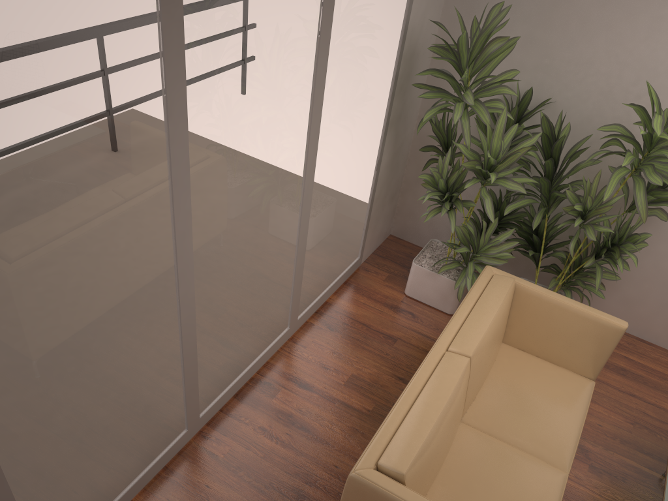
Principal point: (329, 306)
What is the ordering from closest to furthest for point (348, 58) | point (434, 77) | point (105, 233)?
point (105, 233)
point (348, 58)
point (434, 77)

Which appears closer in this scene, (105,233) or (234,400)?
(105,233)

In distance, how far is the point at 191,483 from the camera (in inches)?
120

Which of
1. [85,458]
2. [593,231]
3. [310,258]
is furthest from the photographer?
[310,258]

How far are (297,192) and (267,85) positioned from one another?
0.75 m

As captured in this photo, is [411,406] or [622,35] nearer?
[411,406]

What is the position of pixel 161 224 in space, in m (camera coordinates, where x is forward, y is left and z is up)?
(2.21, 0.65, 0.32)

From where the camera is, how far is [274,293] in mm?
3415

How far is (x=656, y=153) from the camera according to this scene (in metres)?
3.12

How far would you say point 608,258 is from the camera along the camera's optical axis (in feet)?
11.9

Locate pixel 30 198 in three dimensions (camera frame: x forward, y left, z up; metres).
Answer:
(1.65, 0.86, 0.31)

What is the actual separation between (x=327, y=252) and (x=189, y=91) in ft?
6.42

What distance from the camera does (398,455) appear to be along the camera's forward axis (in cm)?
235

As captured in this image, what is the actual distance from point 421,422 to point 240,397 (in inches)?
55.1

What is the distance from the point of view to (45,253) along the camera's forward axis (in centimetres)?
178

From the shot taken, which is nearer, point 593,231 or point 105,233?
point 105,233

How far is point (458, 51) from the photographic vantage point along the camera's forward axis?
3.22 metres

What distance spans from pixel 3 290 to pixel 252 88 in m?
1.26

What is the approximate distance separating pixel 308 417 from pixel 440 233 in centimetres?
215

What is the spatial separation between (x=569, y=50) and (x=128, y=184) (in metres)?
3.03

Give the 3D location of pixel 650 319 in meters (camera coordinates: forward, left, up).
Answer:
(4.32, -2.41, -0.10)

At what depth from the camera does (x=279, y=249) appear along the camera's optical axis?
3228 millimetres

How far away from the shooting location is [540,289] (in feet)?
11.1
